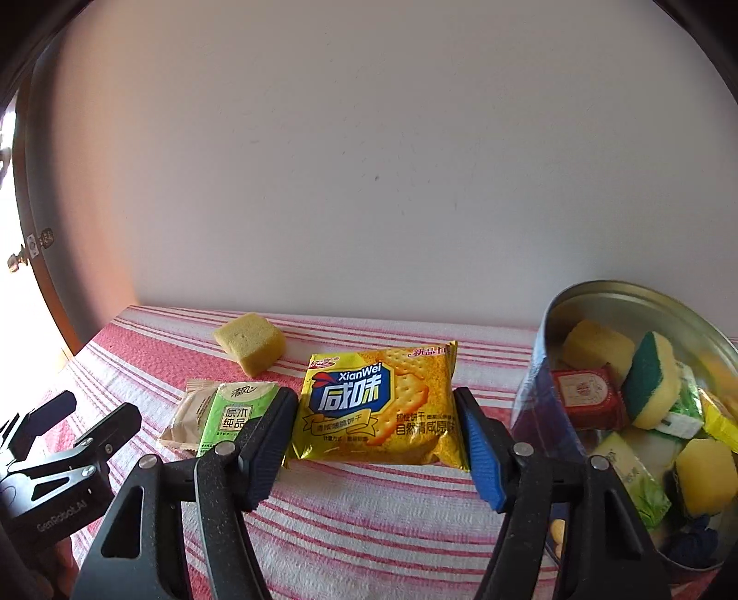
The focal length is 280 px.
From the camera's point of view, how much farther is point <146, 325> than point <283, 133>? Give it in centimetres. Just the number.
9.9
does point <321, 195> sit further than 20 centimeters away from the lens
yes
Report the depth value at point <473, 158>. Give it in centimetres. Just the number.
21.3
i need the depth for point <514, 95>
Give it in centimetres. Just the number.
16.8
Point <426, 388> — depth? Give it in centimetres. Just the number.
10.7
